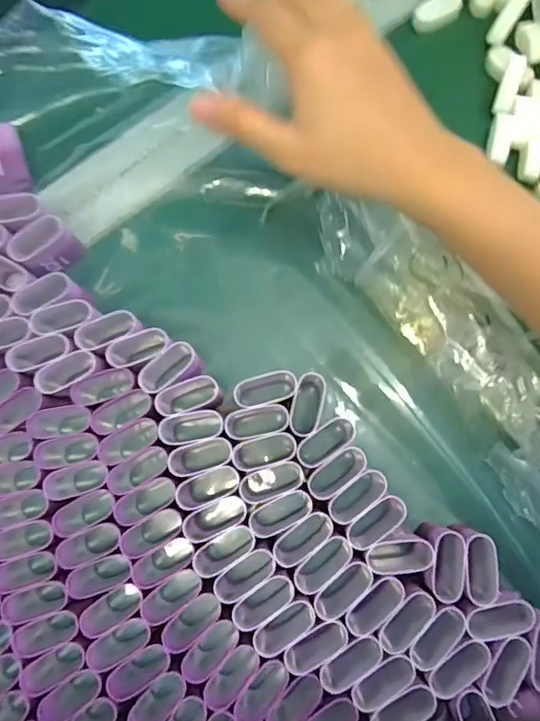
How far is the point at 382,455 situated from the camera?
32.2 cm

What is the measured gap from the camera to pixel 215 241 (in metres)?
0.342

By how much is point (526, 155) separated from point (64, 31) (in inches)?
11.70

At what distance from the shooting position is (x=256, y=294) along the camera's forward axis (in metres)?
0.338

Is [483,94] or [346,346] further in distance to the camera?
[483,94]

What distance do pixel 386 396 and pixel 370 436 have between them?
0.026 m

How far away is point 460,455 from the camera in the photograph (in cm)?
31.5

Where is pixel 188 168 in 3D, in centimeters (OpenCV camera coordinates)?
(-5.4, -12.8, 35.5)

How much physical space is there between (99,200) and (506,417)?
0.287 meters

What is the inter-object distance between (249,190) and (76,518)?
0.746ft

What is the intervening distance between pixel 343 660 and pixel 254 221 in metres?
0.259

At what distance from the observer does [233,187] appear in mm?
345

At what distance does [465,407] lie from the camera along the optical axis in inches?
13.06

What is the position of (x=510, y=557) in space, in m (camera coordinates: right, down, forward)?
(0.137, 0.112, 0.305)

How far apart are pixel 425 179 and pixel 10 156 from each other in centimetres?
27.1

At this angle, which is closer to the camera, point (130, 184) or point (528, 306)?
point (528, 306)

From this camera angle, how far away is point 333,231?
32.7cm

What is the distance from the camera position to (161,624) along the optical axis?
0.270 metres

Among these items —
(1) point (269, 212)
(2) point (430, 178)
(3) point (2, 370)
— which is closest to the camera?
(2) point (430, 178)

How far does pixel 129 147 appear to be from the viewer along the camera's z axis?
362mm

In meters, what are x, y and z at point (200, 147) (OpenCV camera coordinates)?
(-0.046, -0.142, 0.355)

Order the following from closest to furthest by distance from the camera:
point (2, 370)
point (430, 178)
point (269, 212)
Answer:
1. point (430, 178)
2. point (2, 370)
3. point (269, 212)

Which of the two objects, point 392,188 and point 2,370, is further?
point 2,370
